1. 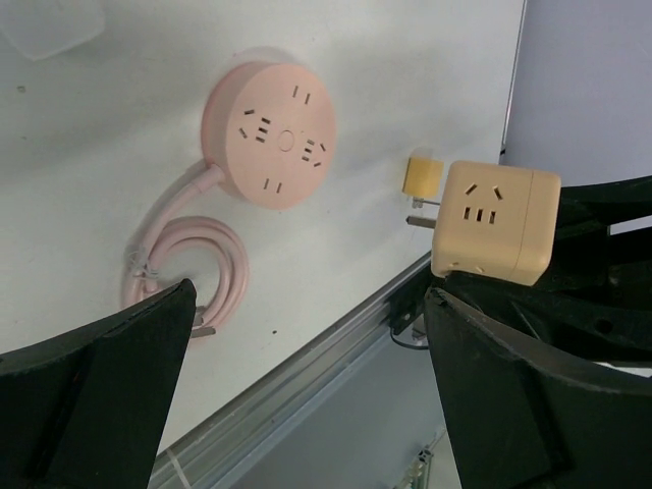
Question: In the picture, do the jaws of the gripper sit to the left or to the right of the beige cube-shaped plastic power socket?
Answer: left

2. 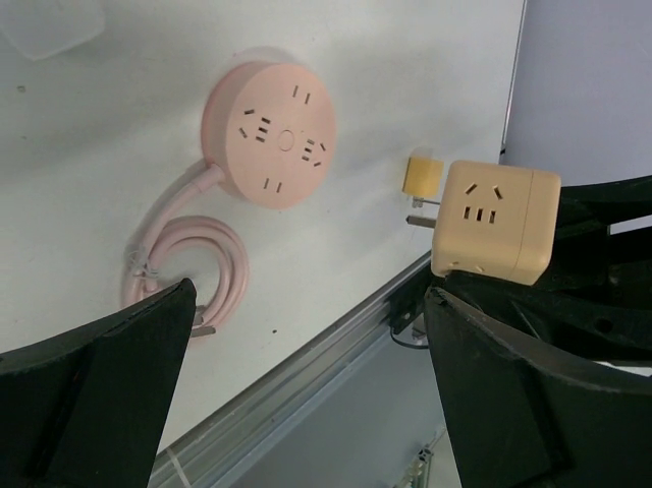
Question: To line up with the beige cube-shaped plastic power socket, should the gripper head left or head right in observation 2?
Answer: right

